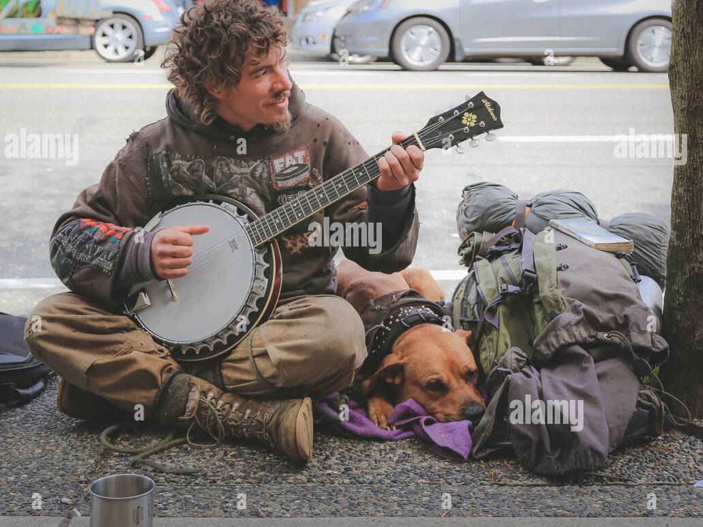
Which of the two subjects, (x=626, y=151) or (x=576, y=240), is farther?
(x=626, y=151)

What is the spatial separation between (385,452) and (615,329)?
32.0 inches

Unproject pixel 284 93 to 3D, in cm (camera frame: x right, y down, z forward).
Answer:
(-21, -52, 315)

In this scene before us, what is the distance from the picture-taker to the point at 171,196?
331cm

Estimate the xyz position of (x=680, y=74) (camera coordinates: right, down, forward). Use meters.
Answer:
(1.03, -0.59, 3.23)

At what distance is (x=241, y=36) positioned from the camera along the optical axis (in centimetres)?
308

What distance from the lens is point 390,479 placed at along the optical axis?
2996mm

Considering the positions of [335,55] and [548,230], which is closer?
[548,230]

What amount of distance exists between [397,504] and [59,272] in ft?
4.31

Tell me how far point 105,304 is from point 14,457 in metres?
0.54

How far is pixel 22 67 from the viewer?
41.0 feet

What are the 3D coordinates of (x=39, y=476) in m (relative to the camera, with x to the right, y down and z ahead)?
(-0.92, 0.63, 3.01)

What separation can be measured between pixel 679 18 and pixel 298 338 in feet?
5.10

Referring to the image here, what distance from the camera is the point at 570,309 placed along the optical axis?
3242 mm

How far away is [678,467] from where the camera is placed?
10.0 ft

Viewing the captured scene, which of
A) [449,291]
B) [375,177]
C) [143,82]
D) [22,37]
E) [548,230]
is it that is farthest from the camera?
[22,37]

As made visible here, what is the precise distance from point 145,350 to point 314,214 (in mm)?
680

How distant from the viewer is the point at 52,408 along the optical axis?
358 cm

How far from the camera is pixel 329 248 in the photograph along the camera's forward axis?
3.36 m

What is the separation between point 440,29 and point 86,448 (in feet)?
31.1

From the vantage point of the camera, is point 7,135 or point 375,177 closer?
point 375,177

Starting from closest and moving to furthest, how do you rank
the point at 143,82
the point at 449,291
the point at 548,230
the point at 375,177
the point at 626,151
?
the point at 375,177 < the point at 548,230 < the point at 449,291 < the point at 626,151 < the point at 143,82

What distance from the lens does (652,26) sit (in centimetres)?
1185
